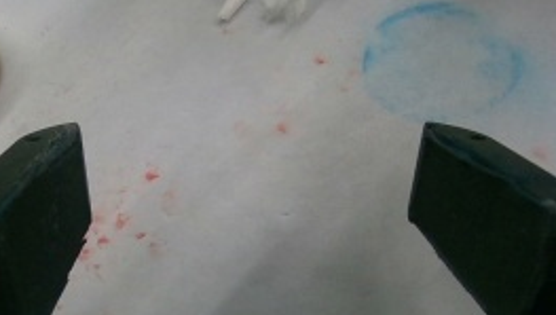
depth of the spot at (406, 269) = 11.9 cm
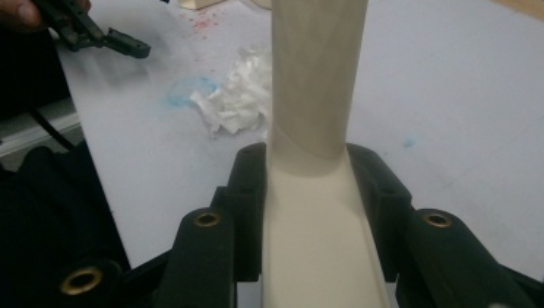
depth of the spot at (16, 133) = 122.1 cm
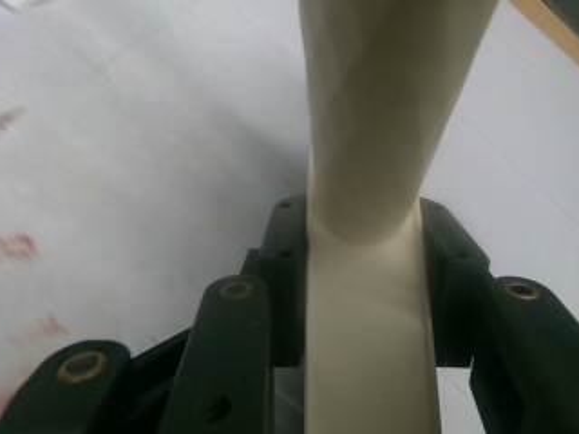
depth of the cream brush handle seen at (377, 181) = 7.7 cm
